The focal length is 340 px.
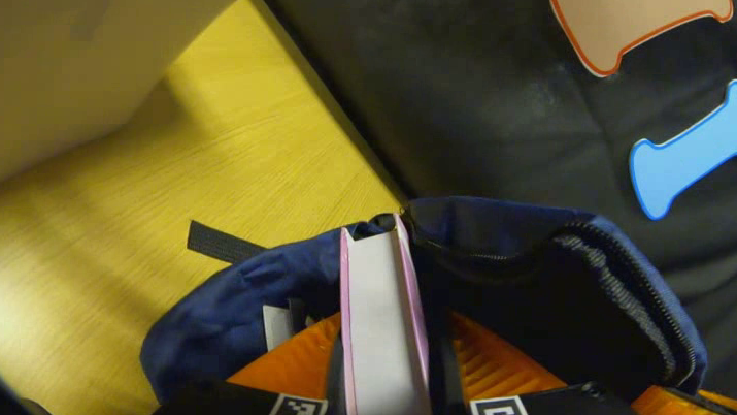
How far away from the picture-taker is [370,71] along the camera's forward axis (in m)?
0.395

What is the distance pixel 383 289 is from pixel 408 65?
34.0cm

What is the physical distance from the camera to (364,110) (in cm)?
44.4

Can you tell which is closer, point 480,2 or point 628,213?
point 480,2

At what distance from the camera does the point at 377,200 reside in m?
0.460

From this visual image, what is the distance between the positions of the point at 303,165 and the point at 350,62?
172 mm

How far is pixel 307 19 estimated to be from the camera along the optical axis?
369 millimetres

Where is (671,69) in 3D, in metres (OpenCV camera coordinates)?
(0.389, -0.188, 0.250)

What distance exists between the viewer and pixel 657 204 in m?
0.375

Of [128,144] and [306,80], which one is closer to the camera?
[128,144]

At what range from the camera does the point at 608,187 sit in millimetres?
386

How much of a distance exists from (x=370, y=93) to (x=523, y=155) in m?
0.227

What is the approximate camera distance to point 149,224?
0.190 m

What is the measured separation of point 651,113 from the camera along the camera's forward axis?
0.988 ft

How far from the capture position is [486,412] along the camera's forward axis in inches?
2.60

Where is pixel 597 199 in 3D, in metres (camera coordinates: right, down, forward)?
(0.335, -0.003, 0.402)

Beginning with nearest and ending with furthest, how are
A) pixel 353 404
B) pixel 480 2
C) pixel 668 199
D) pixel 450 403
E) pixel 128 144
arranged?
pixel 450 403 < pixel 353 404 < pixel 128 144 < pixel 480 2 < pixel 668 199

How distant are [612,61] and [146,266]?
51.2cm

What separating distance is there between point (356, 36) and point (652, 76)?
0.399 m

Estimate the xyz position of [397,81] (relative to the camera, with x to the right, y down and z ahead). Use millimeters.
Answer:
(35, -182, 391)

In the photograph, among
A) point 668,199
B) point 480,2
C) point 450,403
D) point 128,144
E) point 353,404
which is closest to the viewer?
point 450,403

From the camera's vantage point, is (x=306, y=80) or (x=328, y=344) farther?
(x=306, y=80)

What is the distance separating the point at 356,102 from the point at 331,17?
5.57 inches
